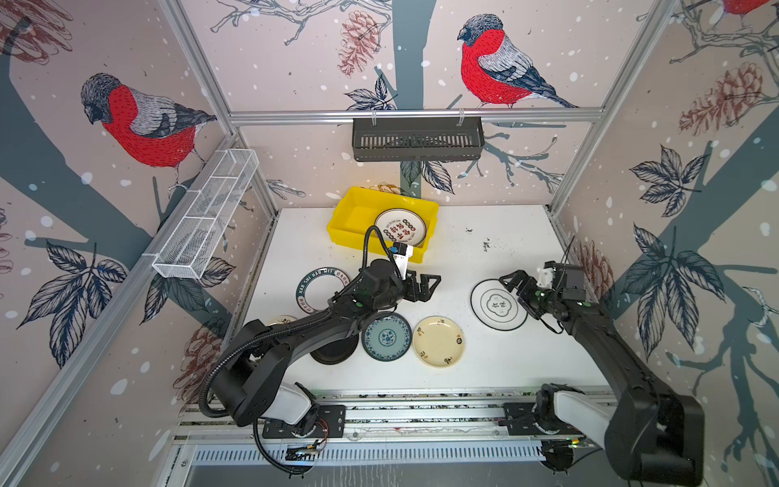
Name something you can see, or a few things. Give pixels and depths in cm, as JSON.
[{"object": "cream floral round plate", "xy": [439, 340], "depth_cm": 87.5}]
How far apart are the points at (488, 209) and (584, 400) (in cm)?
80.1
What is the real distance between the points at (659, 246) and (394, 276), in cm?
68.8
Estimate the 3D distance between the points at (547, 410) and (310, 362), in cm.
61.3
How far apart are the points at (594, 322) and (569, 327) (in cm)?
5.7
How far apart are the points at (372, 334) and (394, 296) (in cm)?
24.4
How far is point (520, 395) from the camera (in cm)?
80.6
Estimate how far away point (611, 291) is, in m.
0.945
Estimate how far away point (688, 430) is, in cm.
39.8
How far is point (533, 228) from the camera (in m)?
1.196
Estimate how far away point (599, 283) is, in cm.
101.1
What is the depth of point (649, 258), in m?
0.788
